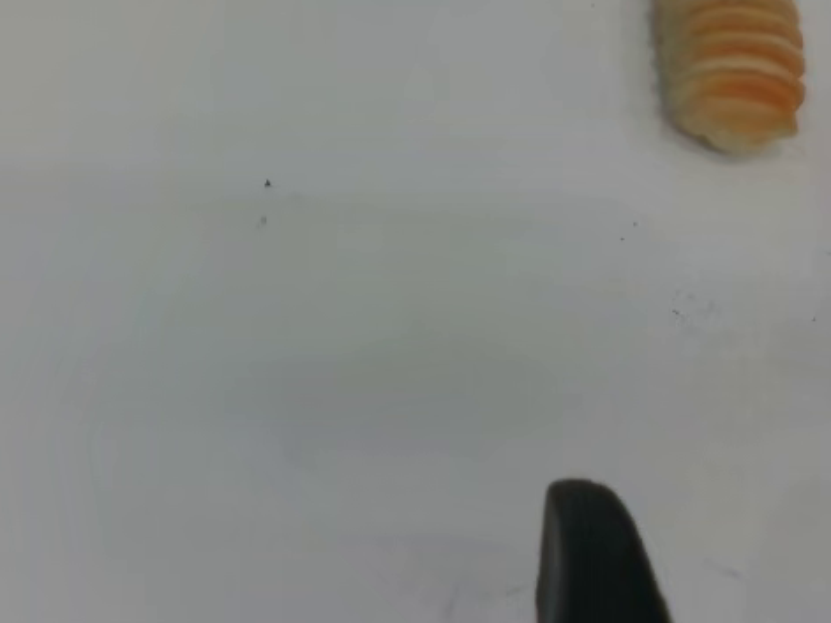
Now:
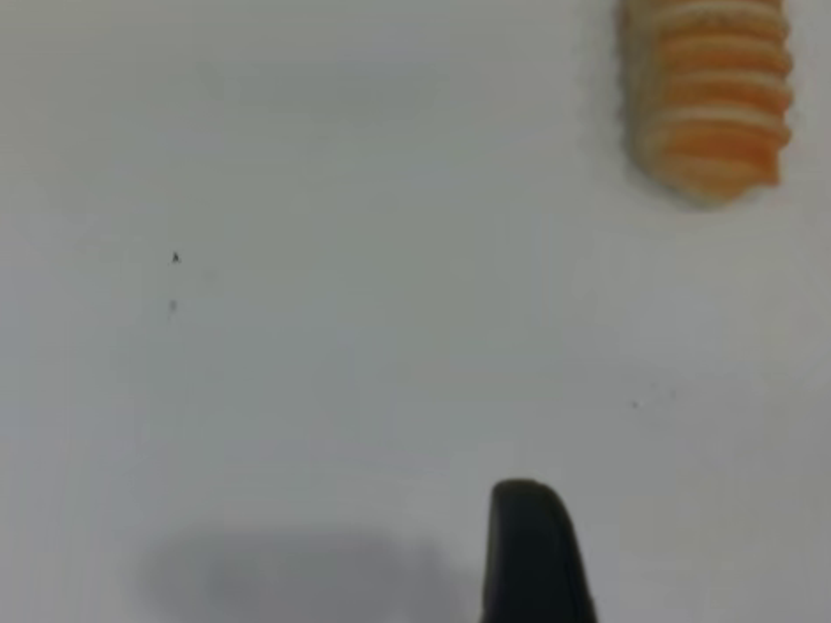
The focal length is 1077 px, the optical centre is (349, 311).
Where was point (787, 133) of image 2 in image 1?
[802, 90]
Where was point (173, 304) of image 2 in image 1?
[261, 220]
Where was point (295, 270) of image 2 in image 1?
[369, 198]
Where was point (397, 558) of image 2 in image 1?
[460, 434]
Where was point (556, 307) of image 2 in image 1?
[603, 234]
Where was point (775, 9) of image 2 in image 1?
out of view
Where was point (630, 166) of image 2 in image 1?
[665, 127]
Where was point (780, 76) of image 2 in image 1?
[794, 45]
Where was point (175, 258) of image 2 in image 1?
[264, 185]
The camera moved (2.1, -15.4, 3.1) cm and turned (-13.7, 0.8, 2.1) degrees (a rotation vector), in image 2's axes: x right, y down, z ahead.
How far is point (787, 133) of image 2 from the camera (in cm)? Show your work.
Same point in image 1: (802, 90)
Lens distortion: small
Corrected for the turn = (802, 90) rotated by (13.7, -0.8, -2.1) degrees = (808, -214)
Disparity in y = -214 - 133 = -347 px
Pixels from centre = -214 - 311 = -525 px
Depth = (focal length * move down - pixels from centre * move ahead) / disparity = (1077 * (-15.4) - (-525) * 3.1) / (-347) = (-16585.8 - (-1627.5)) / (-347) = -14958.3 / (-347) = 43.1 cm
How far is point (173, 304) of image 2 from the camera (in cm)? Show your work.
Same point in image 1: (261, 220)
Lens distortion: small
Corrected for the turn = (261, 220) rotated by (13.7, -0.8, -2.1) degrees = (233, -46)
Disparity in y = -46 - 304 = -350 px
Pixels from centre = -46 - 311 = -357 px
Depth = (focal length * move down - pixels from centre * move ahead) / disparity = (1077 * (-15.4) - (-357) * 3.1) / (-350) = (-16585.8 - (-1106.7)) / (-350) = -15479.1 / (-350) = 44.2 cm
